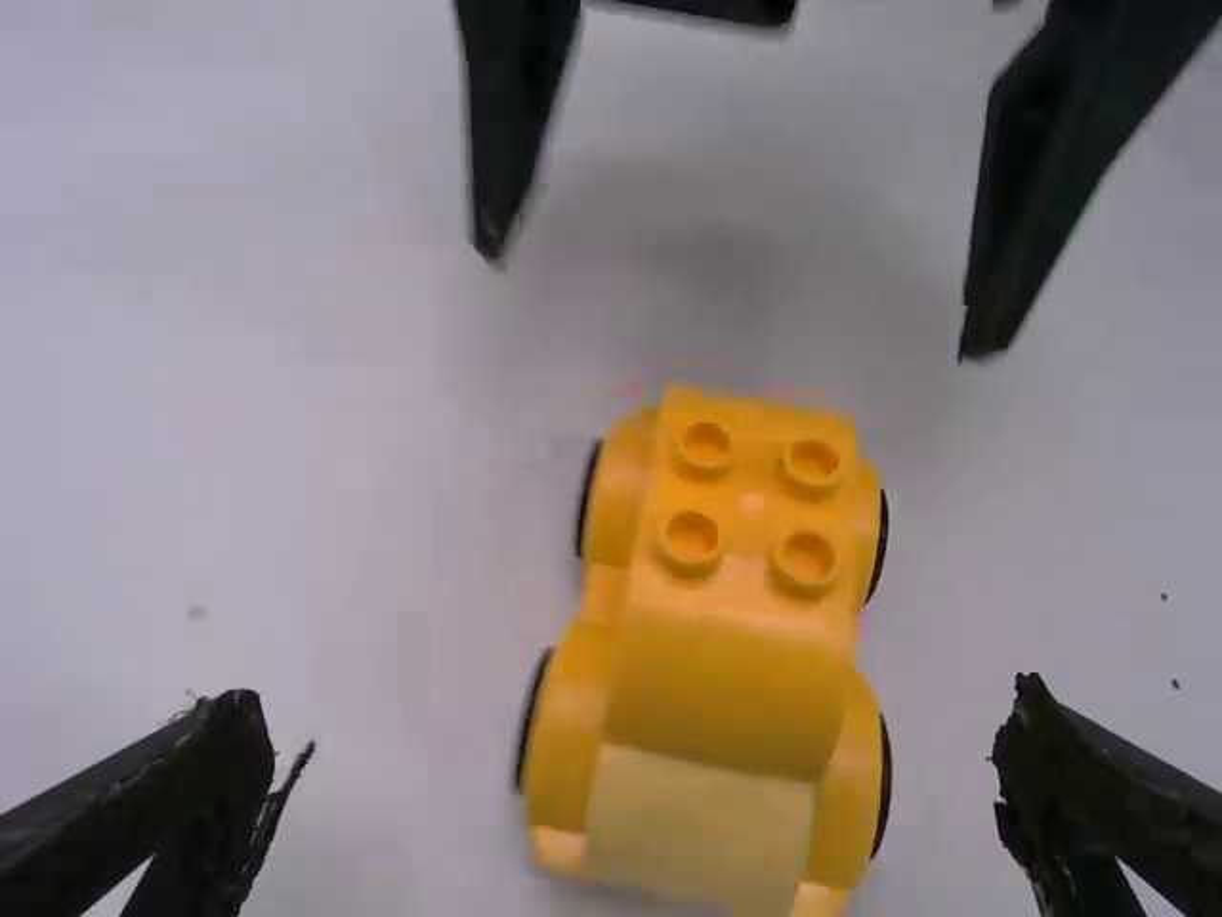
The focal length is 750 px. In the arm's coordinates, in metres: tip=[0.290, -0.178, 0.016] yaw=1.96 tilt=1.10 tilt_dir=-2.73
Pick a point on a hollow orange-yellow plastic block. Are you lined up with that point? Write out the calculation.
Hollow orange-yellow plastic block: pixel (707, 763)
Where the gripper would land if it went straight down: (637, 782)
Offset right in the picture ≈ 0.011 m
Offset up in the picture ≈ 0.002 m
Picture right, in the arm's axes = (cos(yaw), sin(yaw)) = (cos(1.96), sin(1.96)) = (-0.379, 0.925)
Picture up, in the arm's axes = (-sin(yaw), cos(yaw)) = (-0.925, -0.379)
Move = offset right * picture right + offset up * picture up = 0.011 * (-0.379, 0.925) + 0.002 * (-0.925, -0.379) = (-0.006, 0.009) m
Target = tip + move = (0.290, -0.178) + (-0.006, 0.009) = (0.284, -0.169) m
Distance to move = sqrt((-0.006)^2 + 0.009^2) = 0.011 m
Lined up (within 0.02 m)? 0.011 < 0.02, so yes
